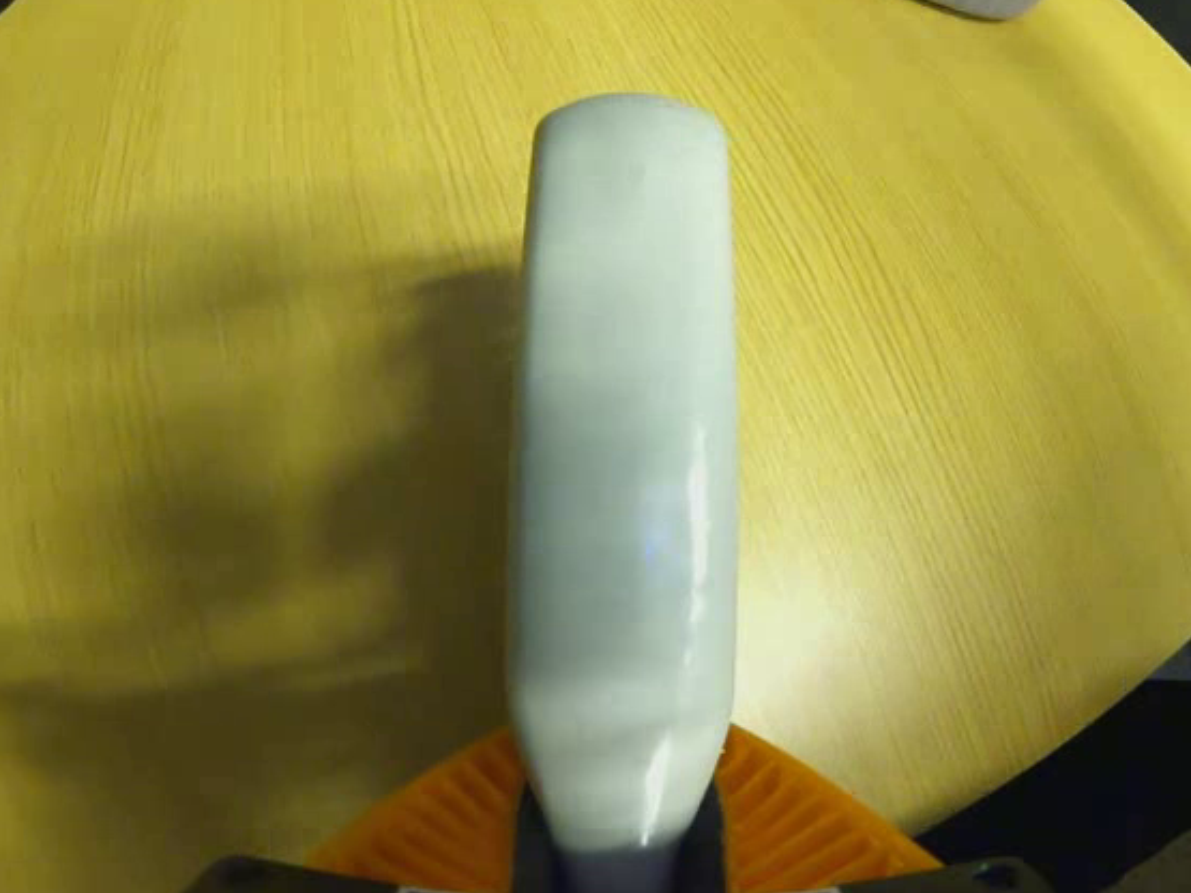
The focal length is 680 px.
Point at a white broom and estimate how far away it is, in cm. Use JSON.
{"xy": [625, 443], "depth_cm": 10.5}
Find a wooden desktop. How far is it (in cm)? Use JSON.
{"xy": [204, 271], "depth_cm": 20.3}
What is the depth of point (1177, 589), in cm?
22.2
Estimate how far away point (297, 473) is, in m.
0.192
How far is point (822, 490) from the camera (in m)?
0.213
